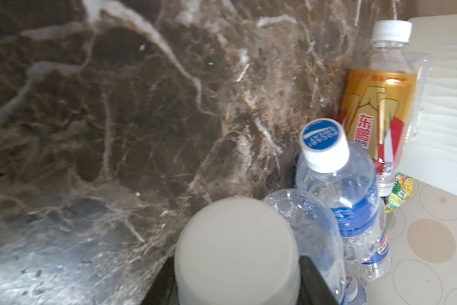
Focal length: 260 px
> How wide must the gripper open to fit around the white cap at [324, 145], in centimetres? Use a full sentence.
The white cap at [324, 145] measures 2.9 centimeters across.
